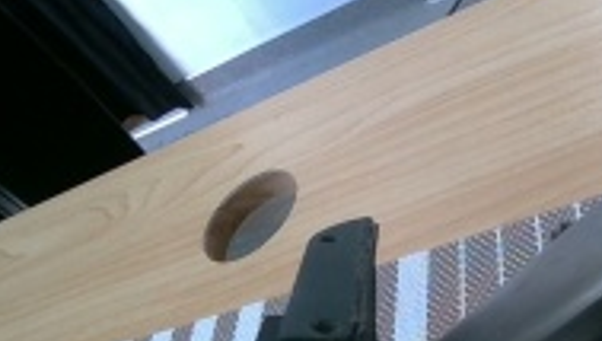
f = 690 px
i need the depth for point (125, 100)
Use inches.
82.5 in
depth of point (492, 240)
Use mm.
210 mm
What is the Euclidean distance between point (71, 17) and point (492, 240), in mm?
1886 mm
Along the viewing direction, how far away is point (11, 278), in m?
0.406 m
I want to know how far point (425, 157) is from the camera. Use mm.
259 mm
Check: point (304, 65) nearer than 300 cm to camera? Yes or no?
Yes
